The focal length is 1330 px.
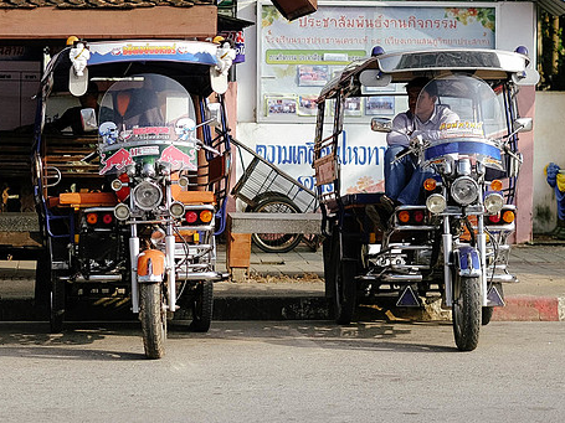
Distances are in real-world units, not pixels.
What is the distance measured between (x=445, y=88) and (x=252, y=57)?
7069mm

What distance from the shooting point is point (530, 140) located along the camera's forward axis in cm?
1701

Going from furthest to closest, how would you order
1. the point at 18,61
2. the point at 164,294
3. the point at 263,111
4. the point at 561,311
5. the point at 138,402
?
the point at 263,111, the point at 18,61, the point at 561,311, the point at 164,294, the point at 138,402

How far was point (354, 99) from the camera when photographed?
668 inches

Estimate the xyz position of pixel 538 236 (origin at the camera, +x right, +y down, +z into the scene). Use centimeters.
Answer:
(333, 32, 1777)

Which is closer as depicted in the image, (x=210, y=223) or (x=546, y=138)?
(x=210, y=223)

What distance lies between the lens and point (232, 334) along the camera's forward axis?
10.1 metres

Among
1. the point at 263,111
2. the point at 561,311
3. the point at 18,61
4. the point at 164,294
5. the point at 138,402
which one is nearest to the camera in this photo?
the point at 138,402

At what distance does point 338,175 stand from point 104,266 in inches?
89.6

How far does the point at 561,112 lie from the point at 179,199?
9703 millimetres

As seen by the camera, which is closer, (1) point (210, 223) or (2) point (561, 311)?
(1) point (210, 223)

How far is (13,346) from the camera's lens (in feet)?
30.1

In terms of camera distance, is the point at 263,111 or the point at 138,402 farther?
the point at 263,111

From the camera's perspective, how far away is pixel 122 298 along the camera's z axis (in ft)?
34.8

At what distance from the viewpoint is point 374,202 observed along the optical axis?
1014cm

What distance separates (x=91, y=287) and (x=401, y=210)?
241cm

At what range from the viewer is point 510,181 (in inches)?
400

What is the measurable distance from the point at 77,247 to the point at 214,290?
234 cm

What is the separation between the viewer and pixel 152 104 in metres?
9.45

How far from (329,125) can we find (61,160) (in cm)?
538

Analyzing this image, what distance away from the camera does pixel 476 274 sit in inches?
350

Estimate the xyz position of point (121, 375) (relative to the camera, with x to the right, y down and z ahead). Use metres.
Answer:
(-0.97, 0.99, 7.97)

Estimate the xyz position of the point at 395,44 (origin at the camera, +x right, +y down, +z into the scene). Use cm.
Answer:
(142, -212, 1695)
